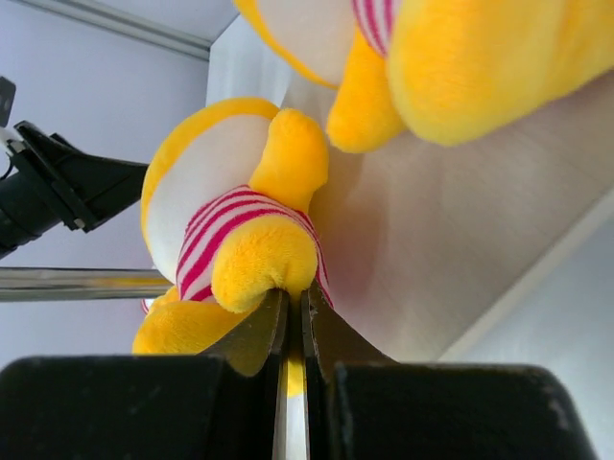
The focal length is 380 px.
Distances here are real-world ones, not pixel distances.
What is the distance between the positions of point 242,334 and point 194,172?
131mm

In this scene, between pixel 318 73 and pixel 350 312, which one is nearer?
pixel 318 73

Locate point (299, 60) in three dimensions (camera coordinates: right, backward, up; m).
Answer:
(-0.003, -0.155, 0.071)

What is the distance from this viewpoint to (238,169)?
0.20m

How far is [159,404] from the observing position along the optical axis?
0.03 meters

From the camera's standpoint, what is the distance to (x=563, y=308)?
6.00 inches

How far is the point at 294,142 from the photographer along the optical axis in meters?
0.18

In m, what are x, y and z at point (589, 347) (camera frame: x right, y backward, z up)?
(0.110, -0.144, -0.044)

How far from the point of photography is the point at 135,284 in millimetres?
297

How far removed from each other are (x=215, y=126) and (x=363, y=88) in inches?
4.02

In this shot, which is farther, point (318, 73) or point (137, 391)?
point (318, 73)

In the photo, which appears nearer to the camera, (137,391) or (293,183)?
(137,391)

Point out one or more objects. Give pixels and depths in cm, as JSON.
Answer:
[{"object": "yellow toy", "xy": [245, 231], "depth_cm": 12.4}]

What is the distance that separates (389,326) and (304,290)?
0.06 metres

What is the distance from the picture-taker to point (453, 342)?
141 mm

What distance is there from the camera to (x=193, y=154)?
0.660ft

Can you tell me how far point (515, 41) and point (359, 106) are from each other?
0.205 feet

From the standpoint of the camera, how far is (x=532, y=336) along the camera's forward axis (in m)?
0.16
